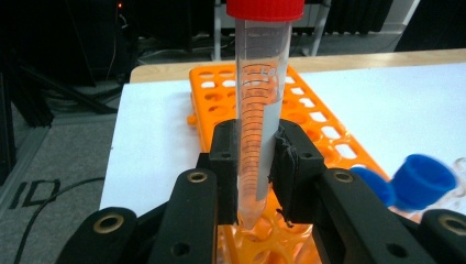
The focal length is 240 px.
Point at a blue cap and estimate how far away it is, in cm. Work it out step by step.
Position in the image: (422, 180)
Opposite edges: (404, 163), (433, 203)
Size in the image = √((433 − 404)² + (203 − 163)²) = 49 px
Real size ≈ 1.7 cm
Distance from the camera = focal length × real size / size in the image = 240 × 1.7 / 49 = 8.3 cm
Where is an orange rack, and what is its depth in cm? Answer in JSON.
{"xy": [269, 244], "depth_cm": 13.0}
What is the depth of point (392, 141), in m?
0.27
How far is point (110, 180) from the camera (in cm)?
21.3
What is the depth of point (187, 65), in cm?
42.2
